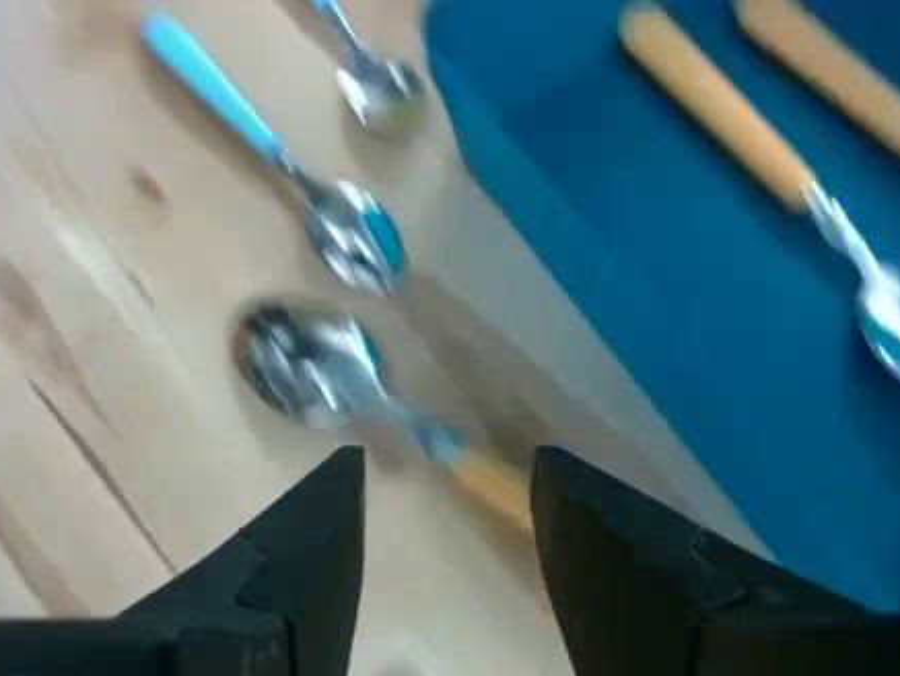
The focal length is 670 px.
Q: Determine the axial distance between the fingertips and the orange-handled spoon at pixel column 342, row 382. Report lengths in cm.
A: 11.8 centimetres
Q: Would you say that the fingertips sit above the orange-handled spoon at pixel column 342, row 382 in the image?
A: no
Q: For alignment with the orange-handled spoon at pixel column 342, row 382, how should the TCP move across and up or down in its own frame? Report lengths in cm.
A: 3.0 centimetres to the left and 3.1 centimetres down
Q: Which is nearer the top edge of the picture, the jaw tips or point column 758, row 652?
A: the jaw tips
